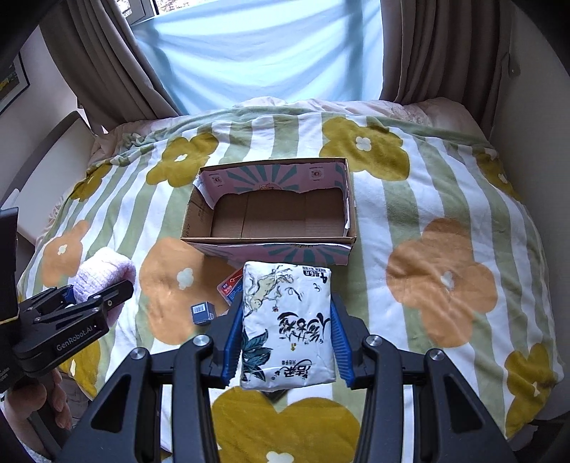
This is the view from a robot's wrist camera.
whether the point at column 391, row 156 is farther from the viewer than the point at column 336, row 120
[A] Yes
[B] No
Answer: [B] No
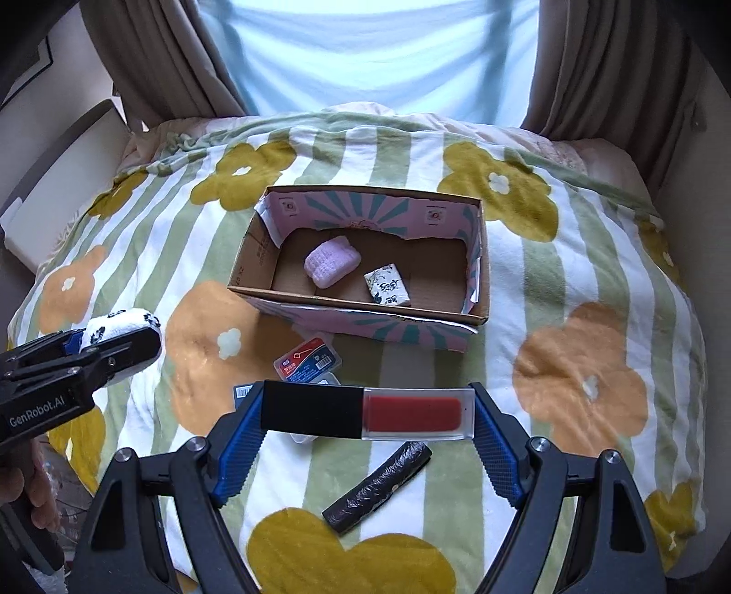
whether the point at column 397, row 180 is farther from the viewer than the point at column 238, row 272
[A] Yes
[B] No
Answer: [A] Yes
